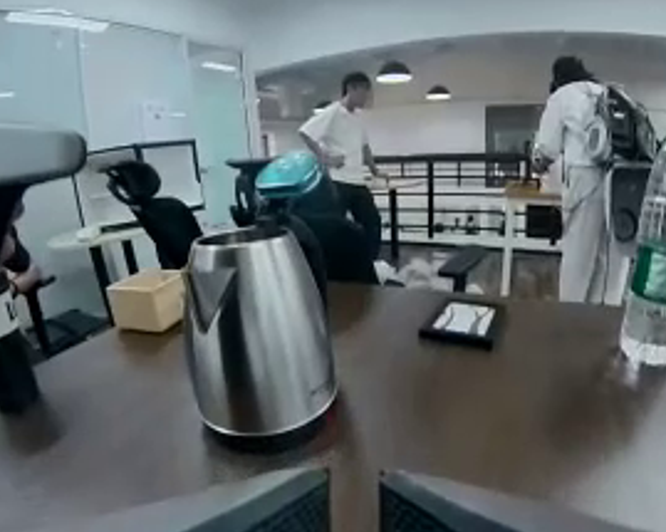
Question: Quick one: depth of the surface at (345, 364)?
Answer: The surface at (345, 364) sits about 49.5 cm away.

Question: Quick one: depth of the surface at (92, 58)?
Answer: The surface at (92, 58) sits about 254.0 cm away.

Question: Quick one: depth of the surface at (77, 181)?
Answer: The surface at (77, 181) sits about 199.5 cm away.

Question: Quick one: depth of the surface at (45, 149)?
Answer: The surface at (45, 149) sits about 15.3 cm away.

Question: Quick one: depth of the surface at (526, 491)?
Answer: The surface at (526, 491) sits about 26.0 cm away.

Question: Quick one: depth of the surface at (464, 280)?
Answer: The surface at (464, 280) sits about 114.9 cm away.

